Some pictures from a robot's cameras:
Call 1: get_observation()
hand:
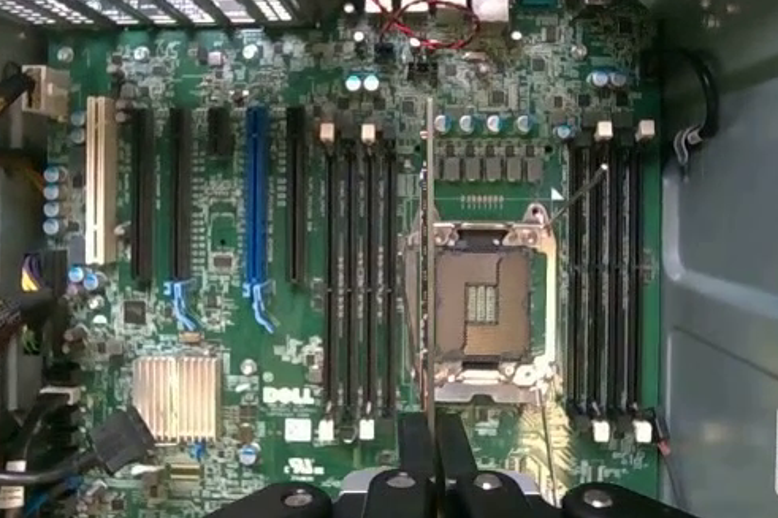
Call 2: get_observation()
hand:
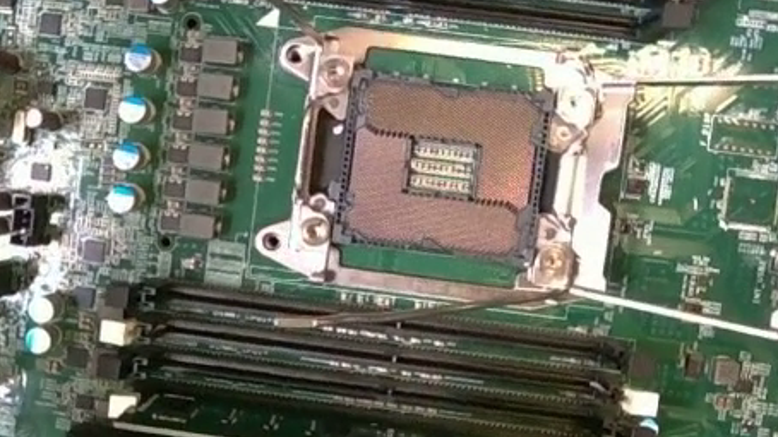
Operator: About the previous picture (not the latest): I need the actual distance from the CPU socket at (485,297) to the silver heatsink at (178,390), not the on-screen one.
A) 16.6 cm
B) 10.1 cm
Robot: A) 16.6 cm
